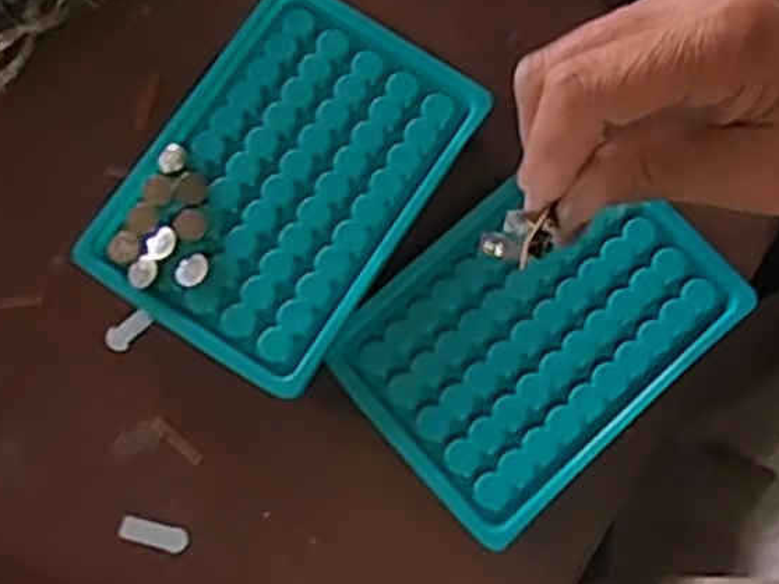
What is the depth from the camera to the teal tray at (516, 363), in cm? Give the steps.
Edges: (405, 461), (670, 206)
True span across the line of sight ≈ 13.5 cm
Apparent span = sqrt((670 - 405)^2 + (461 - 206)^2) = 368 px
Focal length ≈ 940 px
Depth = focal length * true span / apparent span = 940 * 13.5 / 368 = 34.5 cm
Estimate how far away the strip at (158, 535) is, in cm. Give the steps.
Edges: (119, 524), (189, 544)
True span across the line of sight ≈ 2.6 cm
Apparent span = sqrt((189 - 119)^2 + (544 - 524)^2) = 73 px
Depth = focal length * true span / apparent span = 940 * 2.6 / 73 = 33.5 cm
